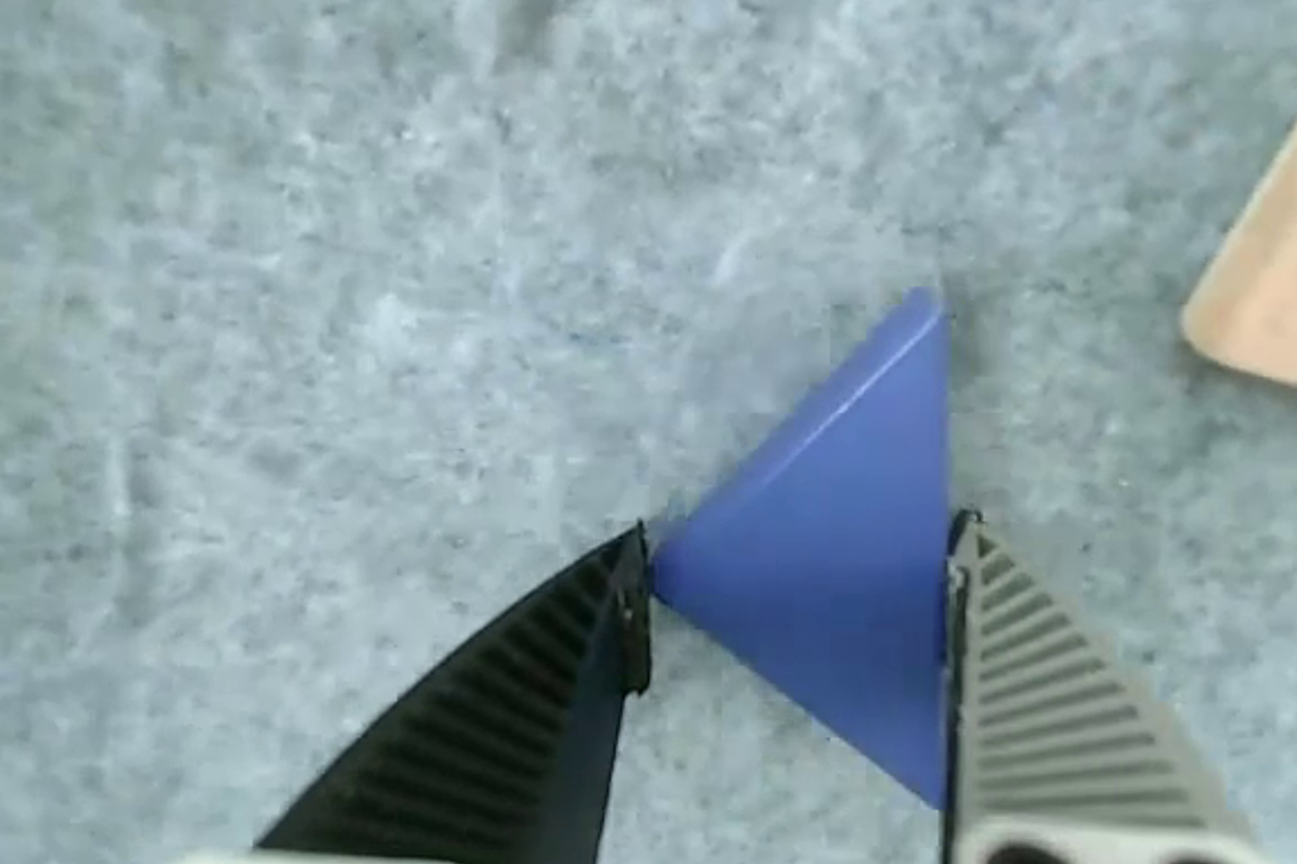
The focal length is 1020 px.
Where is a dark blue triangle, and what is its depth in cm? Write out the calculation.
Pixel: (844, 549)
Edges: (662, 542), (948, 549)
Size in the image = sqrt((948 - 662)^2 + (549 - 542)^2) = 286 px
Real size: about 3.3 cm
Depth = focal length * real size / size in the image = 1020 * 3.3 / 286 = 11.8 cm
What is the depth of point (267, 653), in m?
0.13
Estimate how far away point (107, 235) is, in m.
0.10
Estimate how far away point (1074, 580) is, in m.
0.13
